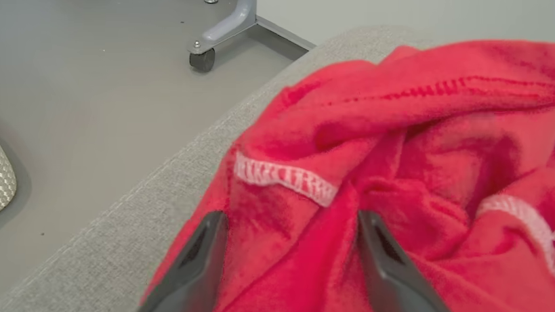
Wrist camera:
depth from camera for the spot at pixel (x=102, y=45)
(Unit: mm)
roughly 949 mm
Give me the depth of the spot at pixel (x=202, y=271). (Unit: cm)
roughly 7.8 cm
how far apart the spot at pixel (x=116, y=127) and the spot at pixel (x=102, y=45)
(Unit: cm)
roughly 32.2 cm
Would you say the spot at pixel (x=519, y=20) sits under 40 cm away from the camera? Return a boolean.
false
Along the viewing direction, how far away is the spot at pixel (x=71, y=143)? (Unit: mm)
roughly 723 mm
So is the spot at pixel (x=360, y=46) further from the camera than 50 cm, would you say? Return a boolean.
false
